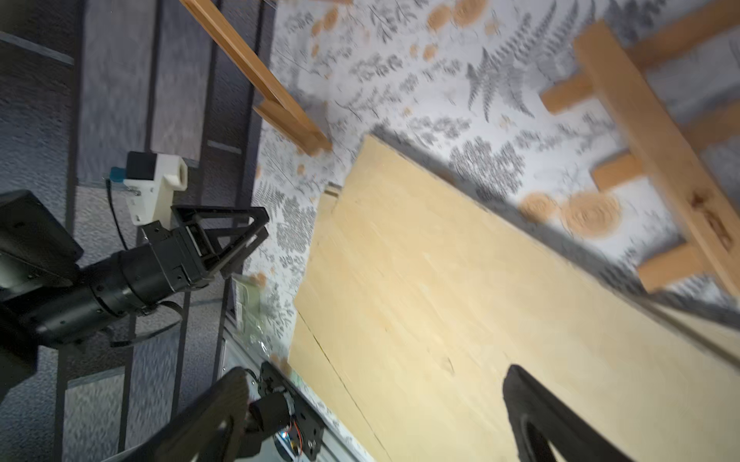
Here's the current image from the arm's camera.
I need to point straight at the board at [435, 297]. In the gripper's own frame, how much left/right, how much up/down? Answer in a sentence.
The alignment correction needed for the board at [435, 297] in the tool frame is 6.9 cm to the right and 10.7 cm down.
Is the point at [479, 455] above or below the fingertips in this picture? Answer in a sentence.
The point at [479, 455] appears below the fingertips in the picture.
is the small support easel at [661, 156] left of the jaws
No.
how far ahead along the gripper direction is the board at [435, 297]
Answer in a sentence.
Only counting the approach direction, the board at [435, 297] is forward of the fingertip plane by 17.4 cm.
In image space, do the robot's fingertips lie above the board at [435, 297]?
No.
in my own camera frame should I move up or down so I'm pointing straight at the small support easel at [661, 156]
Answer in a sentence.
In image space, the end effector points at the small support easel at [661, 156] after moving up.
